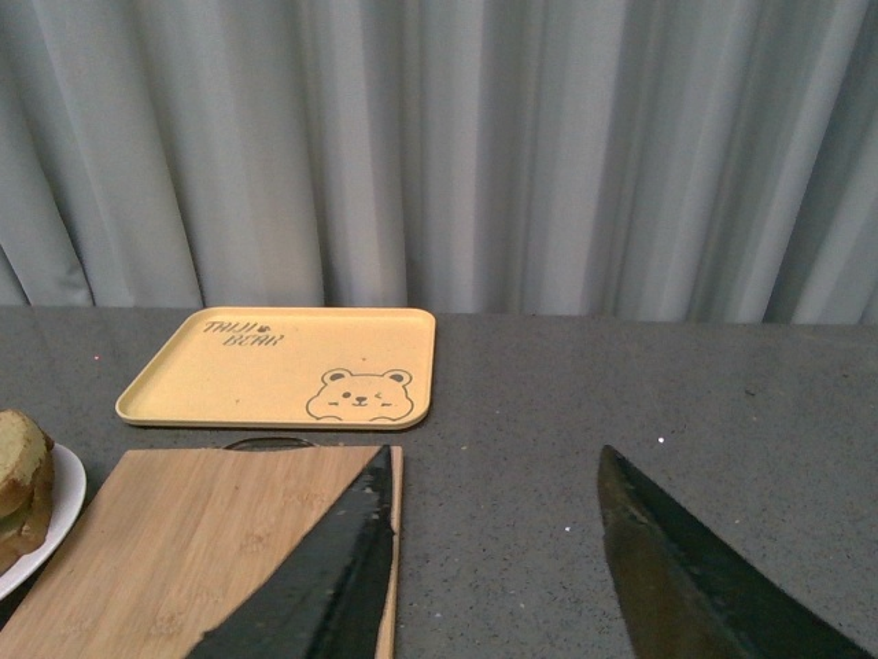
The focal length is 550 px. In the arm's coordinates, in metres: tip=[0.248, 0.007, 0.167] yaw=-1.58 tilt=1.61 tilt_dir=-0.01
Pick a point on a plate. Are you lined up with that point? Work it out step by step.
Plate: pixel (69, 493)
Spot straight below the gripper: below the image
Error right in the image ≈ -0.299 m
Error up in the image ≈ 0.231 m
Image right, in the arm's axes = (cos(yaw), sin(yaw)) = (cos(-1.58), sin(-1.58)) = (-0.009, -1.000)
Image up, in the arm's axes = (-sin(yaw), cos(yaw)) = (1.000, -0.009)
Move = error right · image right + error up · image up = -0.299 · (-0.009, -1.000) + 0.231 · (1.000, -0.009) = (0.234, 0.297) m
New position = tip + move = (0.248, 0.007) + (0.234, 0.297) = (0.482, 0.304) m
Distance to move = √(0.234² + 0.297²) = 0.378 m
Lined up (within 0.02 m)? 0.378 ≥ 0.02, so no
